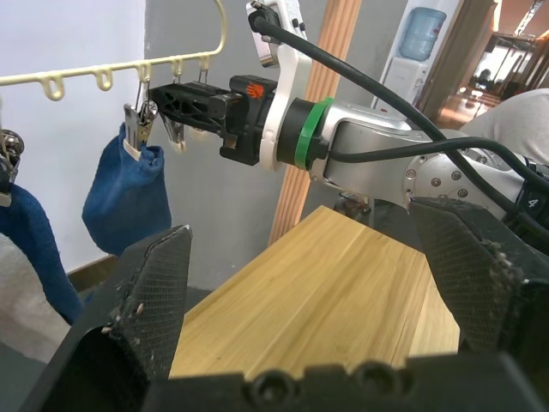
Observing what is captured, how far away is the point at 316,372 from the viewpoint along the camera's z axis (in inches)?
2.28

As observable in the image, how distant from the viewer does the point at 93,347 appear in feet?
0.200

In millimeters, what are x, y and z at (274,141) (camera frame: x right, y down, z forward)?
(0, -44, 230)

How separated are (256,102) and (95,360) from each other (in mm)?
204

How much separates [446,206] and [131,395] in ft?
0.281

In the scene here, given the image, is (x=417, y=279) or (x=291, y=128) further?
(x=417, y=279)

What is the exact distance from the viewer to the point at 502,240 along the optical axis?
0.232ft

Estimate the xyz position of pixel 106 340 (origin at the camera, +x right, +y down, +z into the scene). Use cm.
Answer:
(-3.1, 2.4, 6.2)

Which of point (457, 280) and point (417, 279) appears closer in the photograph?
point (457, 280)

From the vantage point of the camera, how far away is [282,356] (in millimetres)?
347

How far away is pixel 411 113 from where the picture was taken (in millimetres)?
182

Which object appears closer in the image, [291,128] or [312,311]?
[291,128]

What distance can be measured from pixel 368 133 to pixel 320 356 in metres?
0.247

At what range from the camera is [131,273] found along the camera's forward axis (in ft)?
0.239

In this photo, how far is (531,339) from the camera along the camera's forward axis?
63mm

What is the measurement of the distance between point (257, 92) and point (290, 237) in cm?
33.2

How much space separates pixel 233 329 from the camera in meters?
0.361

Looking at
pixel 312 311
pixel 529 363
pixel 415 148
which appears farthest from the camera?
pixel 312 311

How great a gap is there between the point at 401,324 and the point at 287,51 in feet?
1.170

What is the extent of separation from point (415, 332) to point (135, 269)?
0.424 m

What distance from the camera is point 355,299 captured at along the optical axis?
447mm

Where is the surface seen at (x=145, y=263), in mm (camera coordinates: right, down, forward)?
(-29, 13, 76)

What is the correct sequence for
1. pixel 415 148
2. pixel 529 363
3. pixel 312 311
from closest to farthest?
pixel 529 363, pixel 415 148, pixel 312 311
